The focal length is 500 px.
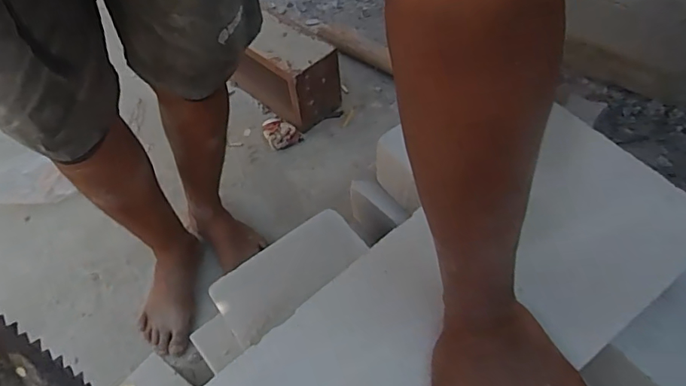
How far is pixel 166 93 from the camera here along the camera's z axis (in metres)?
0.764

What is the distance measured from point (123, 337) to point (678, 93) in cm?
137.1

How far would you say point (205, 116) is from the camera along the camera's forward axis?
81.1 cm

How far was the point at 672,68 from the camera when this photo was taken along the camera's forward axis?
3.924 feet

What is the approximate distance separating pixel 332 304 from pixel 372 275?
49 millimetres

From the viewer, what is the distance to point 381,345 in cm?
48.2

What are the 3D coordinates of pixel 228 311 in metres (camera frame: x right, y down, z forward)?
(-0.143, 0.147, 0.636)

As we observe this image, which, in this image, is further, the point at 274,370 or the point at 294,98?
the point at 294,98

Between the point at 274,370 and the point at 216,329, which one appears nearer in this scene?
the point at 274,370

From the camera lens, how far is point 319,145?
4.012 feet

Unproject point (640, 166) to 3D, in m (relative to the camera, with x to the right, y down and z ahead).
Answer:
(0.296, -0.027, 0.498)

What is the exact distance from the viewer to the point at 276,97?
1255mm

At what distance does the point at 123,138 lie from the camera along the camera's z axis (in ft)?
2.433

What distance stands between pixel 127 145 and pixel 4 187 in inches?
26.82

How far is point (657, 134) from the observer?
4.126 feet

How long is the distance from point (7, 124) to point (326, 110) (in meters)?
0.791

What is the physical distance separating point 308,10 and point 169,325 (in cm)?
106.9

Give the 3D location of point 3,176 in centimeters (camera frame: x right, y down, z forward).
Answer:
(-82.9, -4.2, 122.9)

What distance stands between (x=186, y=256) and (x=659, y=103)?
1.204 metres

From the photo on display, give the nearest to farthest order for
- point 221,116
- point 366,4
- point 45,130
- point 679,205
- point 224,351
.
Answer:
1. point 679,205
2. point 45,130
3. point 224,351
4. point 221,116
5. point 366,4

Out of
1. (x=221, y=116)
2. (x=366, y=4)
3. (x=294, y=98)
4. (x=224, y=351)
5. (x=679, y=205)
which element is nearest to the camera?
(x=679, y=205)

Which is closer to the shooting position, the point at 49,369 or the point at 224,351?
the point at 49,369

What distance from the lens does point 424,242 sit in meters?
0.494
